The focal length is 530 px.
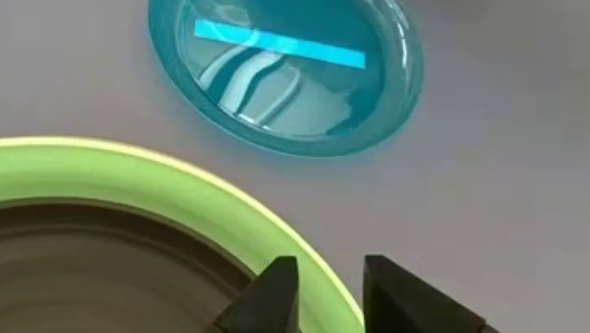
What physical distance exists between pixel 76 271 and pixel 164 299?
0.124 ft

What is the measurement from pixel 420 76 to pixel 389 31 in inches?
1.32

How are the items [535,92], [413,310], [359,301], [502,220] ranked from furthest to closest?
[535,92]
[502,220]
[359,301]
[413,310]

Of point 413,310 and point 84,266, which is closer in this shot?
point 413,310

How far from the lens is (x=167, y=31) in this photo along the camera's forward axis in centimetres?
28.0

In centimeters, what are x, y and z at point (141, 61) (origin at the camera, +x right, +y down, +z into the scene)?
(-8.0, -5.4, 27.4)

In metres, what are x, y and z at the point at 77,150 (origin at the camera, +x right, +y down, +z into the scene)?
(-0.085, -0.006, 0.204)

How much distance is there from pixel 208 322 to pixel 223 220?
0.04 meters

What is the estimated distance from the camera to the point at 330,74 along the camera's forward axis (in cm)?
30.6

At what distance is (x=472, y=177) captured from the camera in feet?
1.01

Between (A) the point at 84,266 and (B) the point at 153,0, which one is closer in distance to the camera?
(A) the point at 84,266

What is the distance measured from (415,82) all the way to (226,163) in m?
0.13

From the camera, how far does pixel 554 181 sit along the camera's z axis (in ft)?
1.07

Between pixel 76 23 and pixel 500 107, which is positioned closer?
pixel 76 23

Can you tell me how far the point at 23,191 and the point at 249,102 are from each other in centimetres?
12.3

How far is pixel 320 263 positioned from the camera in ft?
0.70

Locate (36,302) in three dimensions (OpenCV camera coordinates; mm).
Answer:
(-103, 54, 206)

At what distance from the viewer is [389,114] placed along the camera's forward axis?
30.6cm

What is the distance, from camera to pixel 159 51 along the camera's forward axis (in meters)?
0.27

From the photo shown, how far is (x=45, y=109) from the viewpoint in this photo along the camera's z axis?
0.813 feet

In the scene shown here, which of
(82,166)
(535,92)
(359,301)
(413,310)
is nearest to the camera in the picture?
(413,310)

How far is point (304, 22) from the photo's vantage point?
315mm

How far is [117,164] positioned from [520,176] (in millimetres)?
233
